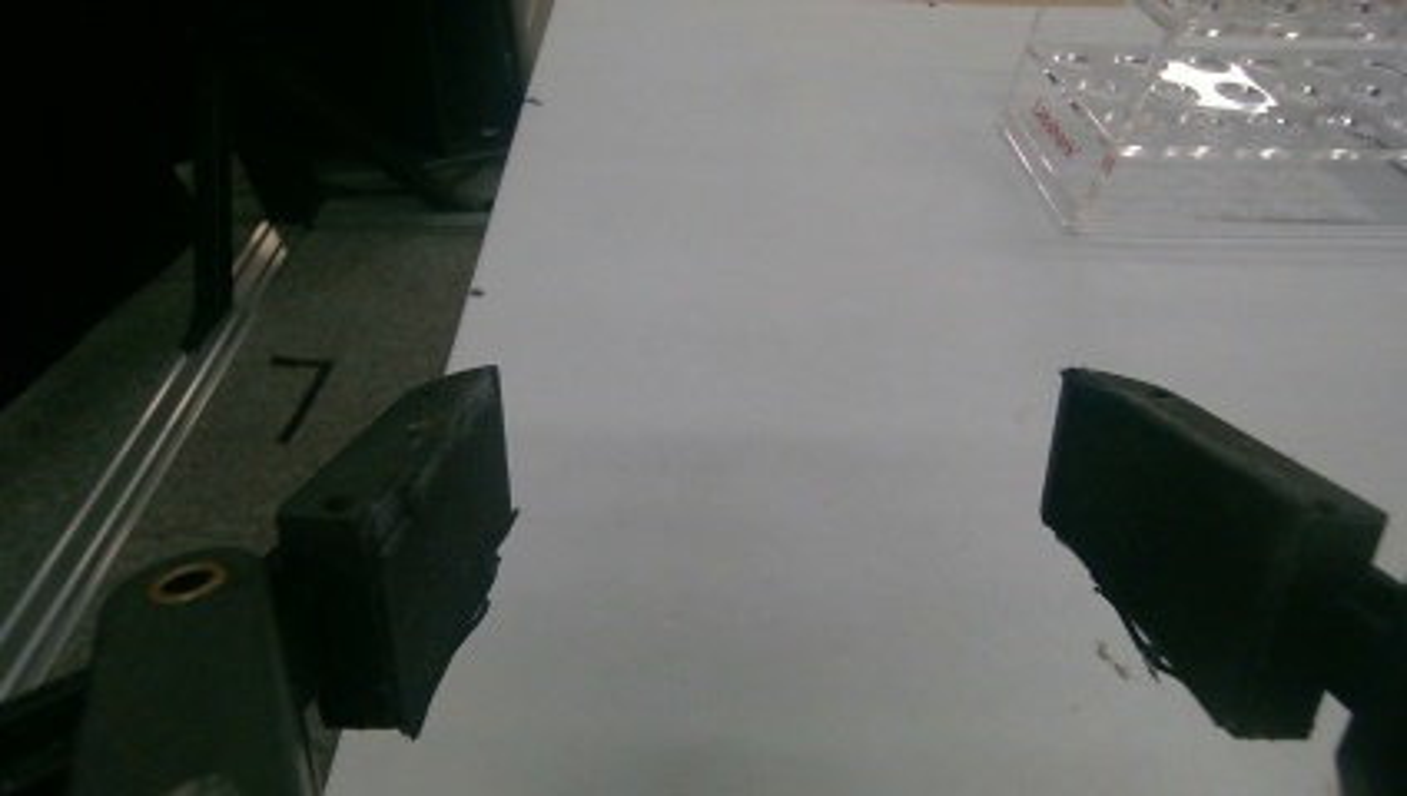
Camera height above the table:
14 centimetres.
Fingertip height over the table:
6 centimetres.
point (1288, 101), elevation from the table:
5 centimetres.
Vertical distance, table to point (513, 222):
0 centimetres.
